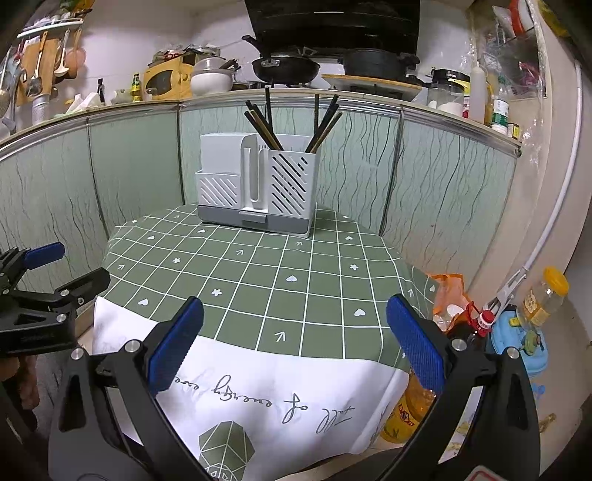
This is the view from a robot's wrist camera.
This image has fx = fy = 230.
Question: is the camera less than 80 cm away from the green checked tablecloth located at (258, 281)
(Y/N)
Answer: Y

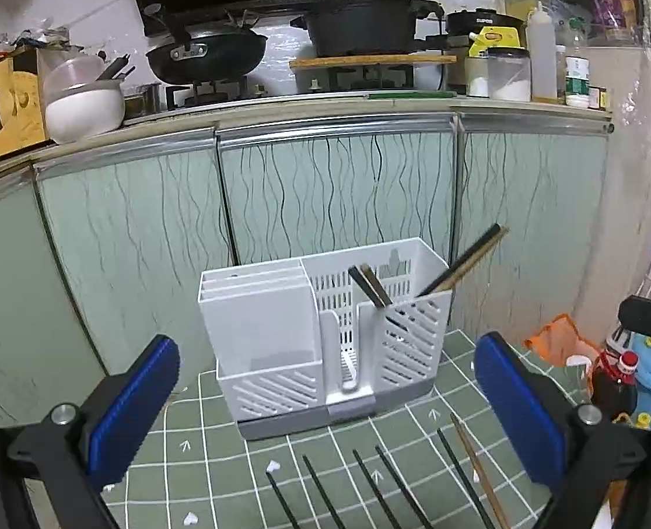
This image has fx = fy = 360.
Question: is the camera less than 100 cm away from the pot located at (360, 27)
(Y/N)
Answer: Y

